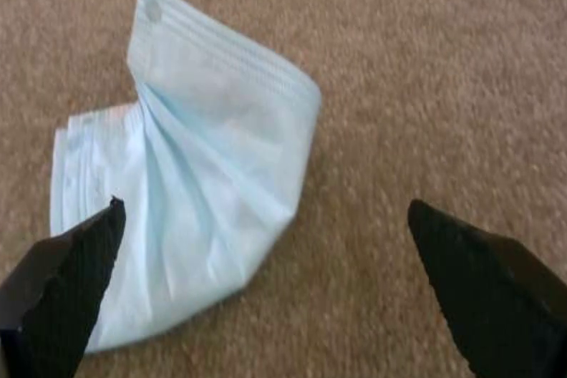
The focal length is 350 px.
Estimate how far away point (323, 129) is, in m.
0.18
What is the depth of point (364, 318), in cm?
13.4
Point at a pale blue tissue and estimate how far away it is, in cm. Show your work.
Location: (197, 192)
Endpoints: (55, 131), (271, 248)
Size in the image = √((271 - 55)² + (248 - 131)²) = 246 px
True size ≈ 11.2 cm
Depth = focal length × true size / size in the image = 350 × 11.2 / 246 = 15.9 cm
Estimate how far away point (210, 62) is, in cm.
12.7
